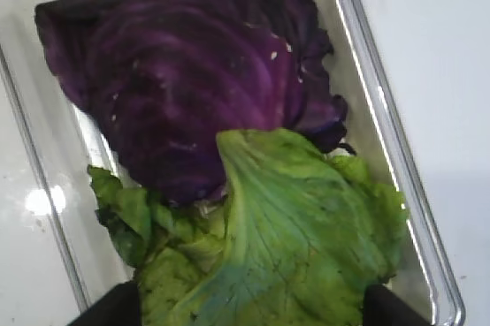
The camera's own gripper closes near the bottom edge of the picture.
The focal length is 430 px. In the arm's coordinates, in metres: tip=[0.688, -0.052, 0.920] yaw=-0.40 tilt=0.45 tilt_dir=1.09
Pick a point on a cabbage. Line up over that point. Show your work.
Cabbage: at (166, 74)
Going straight down, the gripper lands at: (245, 289)
Error right in the image ≈ -0.031 m
Error up in the image ≈ 0.084 m
Image right, in the arm's axes = (cos(yaw), sin(yaw)) = (cos(-0.40), sin(-0.40)) = (0.921, -0.389)
Image up, in the arm's axes = (-sin(yaw), cos(yaw)) = (0.389, 0.921)
Move = error right * image right + error up * image up = -0.031 * (0.921, -0.389) + 0.084 * (0.389, 0.921) = (0.004, 0.089) m
Target = tip + move = (0.688, -0.052) + (0.004, 0.089) = (0.692, 0.037) m
Distance to move = sqrt(0.004^2 + 0.089^2) = 0.089 m
Lined up before moving (within 0.02 m)? 0.089 >= 0.02, so no
